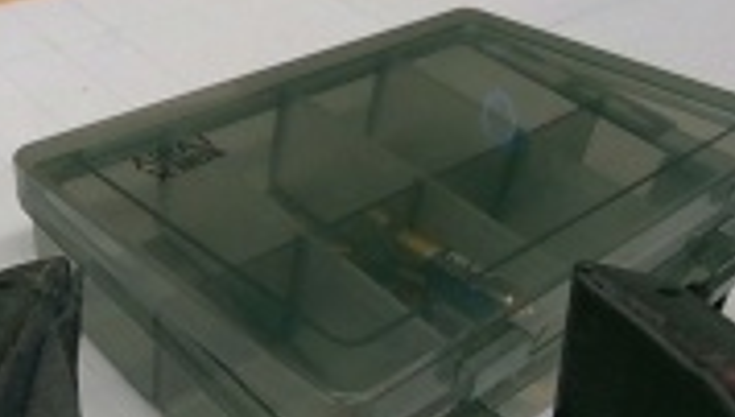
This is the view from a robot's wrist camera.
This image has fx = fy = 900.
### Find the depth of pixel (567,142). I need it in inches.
15.5 inches

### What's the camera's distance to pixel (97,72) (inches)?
20.0 inches

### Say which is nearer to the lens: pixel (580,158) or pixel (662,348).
pixel (662,348)

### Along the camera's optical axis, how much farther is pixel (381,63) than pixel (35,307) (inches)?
12.6 inches

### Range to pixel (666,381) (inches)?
3.4 inches

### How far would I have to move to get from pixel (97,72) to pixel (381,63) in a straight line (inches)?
7.6 inches

